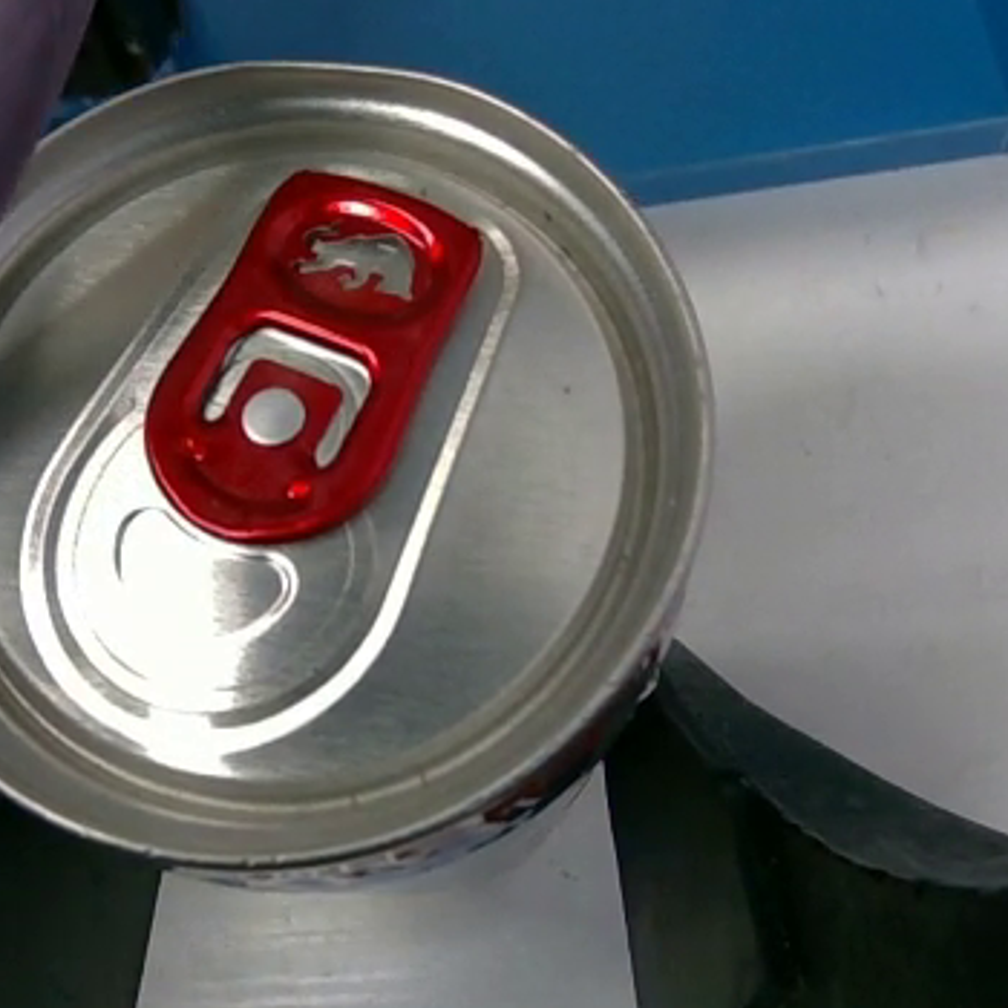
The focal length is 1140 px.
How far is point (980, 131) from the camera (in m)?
0.23
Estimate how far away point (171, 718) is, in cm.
8.0
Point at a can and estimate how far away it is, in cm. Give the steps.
Location: (277, 491)
Opposite edges: (79, 831), (535, 121)
Apparent size = sqrt((535 - 79)**2 + (831 - 121)**2) = 844 px
Actual size ~ 6.4 cm
Depth = focal length * actual size / apparent size = 1140 * 6.4 / 844 = 8.6 cm
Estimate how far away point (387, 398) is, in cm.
8.5
